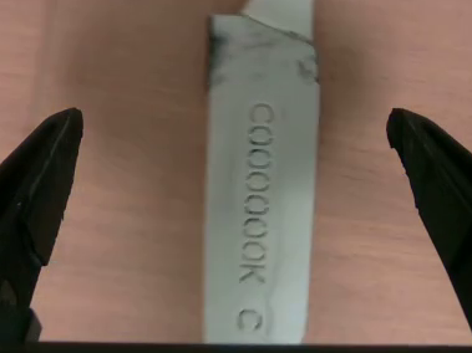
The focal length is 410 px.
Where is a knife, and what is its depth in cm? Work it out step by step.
Pixel: (263, 56)
Opposite edges: (209, 122), (317, 125)
Span in pixels = √((317 - 209)² + (125 - 122)²) = 108 px
Actual span ≈ 4.7 cm
Distance = focal length × actual span / span in pixels = 410 × 4.7 / 108 = 17.8 cm
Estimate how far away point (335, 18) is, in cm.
19.6
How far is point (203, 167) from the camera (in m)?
0.186
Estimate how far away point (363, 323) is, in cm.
18.1
